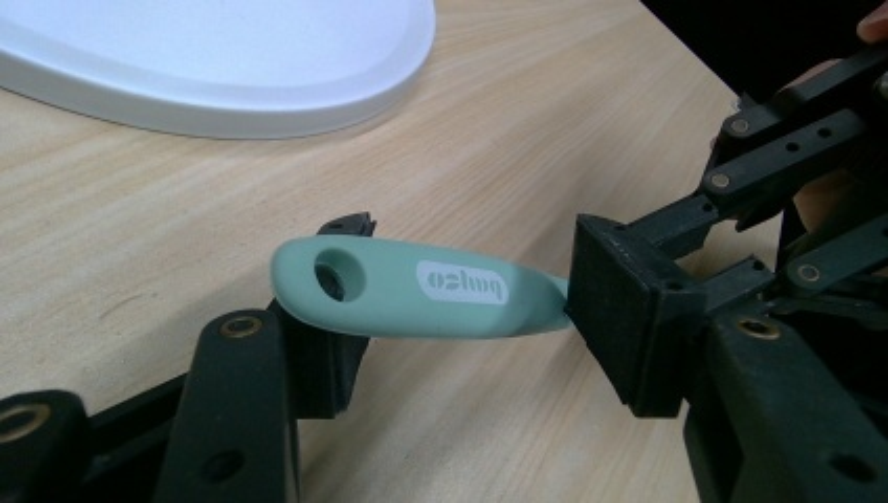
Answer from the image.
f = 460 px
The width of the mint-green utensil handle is 1.6 cm.
